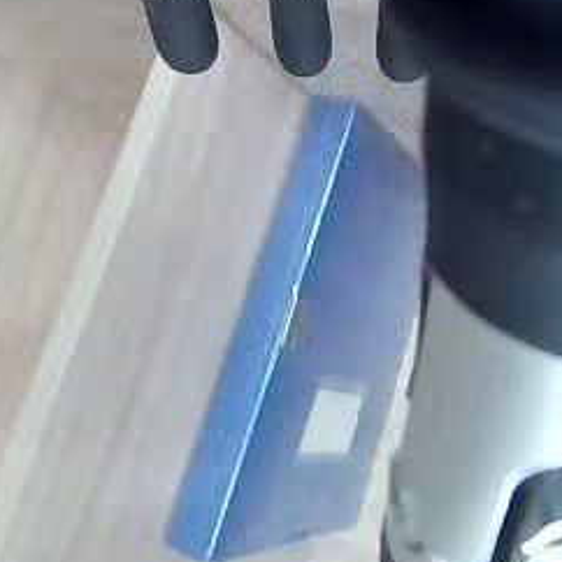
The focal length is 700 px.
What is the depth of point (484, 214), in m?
0.06
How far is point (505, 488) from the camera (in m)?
0.07
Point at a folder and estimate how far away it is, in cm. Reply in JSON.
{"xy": [277, 391], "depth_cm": 43.5}
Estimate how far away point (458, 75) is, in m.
0.05
